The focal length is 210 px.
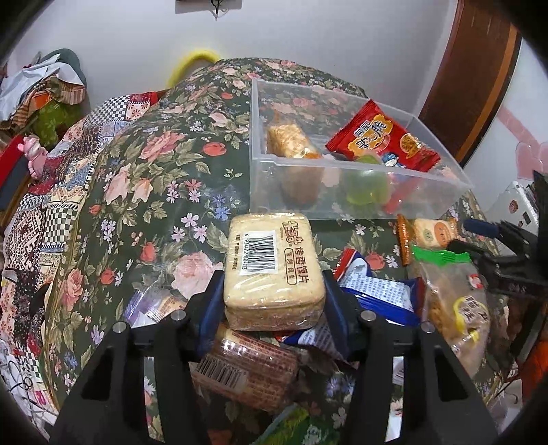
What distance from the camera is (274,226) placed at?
0.401 ft

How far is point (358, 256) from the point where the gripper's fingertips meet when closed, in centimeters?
6.5

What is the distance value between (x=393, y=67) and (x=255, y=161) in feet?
6.58

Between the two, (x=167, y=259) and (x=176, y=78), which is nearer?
(x=167, y=259)

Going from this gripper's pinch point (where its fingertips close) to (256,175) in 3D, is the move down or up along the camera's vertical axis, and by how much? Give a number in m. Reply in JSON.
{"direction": "up", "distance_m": 0.064}

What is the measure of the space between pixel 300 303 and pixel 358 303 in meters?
0.03

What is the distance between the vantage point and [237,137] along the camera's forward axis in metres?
0.25

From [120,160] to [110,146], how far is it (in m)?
0.08

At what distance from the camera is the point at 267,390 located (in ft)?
0.30

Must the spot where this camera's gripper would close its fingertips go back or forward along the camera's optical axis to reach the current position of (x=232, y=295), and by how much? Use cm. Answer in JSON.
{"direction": "back", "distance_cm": 4.4}

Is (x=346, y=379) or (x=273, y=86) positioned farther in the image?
(x=273, y=86)

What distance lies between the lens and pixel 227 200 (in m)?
0.19

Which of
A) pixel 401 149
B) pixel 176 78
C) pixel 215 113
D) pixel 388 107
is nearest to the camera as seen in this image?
pixel 401 149

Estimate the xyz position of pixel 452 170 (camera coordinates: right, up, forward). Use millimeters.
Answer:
(217, 61, 183)

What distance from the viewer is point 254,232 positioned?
0.12 m

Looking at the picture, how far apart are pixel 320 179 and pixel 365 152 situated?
0.11 metres

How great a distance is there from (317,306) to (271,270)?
0.03 m

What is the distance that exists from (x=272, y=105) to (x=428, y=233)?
22.9 centimetres

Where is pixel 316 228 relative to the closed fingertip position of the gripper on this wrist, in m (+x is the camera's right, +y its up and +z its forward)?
(0.038, 0.028, 0.055)

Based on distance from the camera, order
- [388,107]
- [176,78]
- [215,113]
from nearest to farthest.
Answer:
[388,107]
[215,113]
[176,78]

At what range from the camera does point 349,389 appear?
105mm

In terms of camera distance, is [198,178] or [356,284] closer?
[356,284]

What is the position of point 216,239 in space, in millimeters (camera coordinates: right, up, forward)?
(-49, -15, 171)

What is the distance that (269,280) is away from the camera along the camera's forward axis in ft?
0.30

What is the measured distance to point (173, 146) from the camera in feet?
0.72

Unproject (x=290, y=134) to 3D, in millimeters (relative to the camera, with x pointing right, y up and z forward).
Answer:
(15, 82, 188)

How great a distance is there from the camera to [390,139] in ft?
0.65
